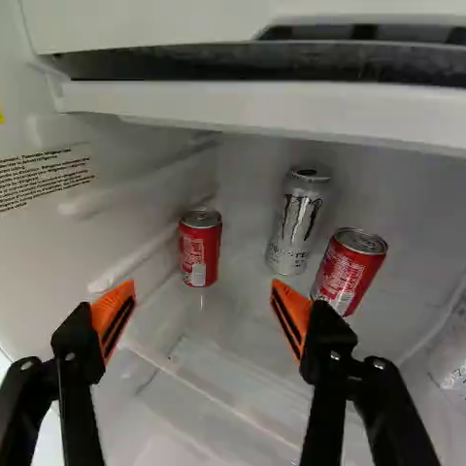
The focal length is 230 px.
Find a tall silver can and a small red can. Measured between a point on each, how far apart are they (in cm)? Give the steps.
Tall silver can: at (298, 221), depth ≈ 30.2 cm
Small red can: at (200, 249), depth ≈ 29.4 cm
Offset across the image ≈ 13.2 cm
Depth offset = 30.2 - 29.4 = 0.8 cm
Straight-line distance = √(offset across the image² + depth offset²) = √(13.2² + 0.8²) = 13.2 cm
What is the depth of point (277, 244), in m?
0.34
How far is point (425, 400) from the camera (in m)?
0.23
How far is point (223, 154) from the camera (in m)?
0.38
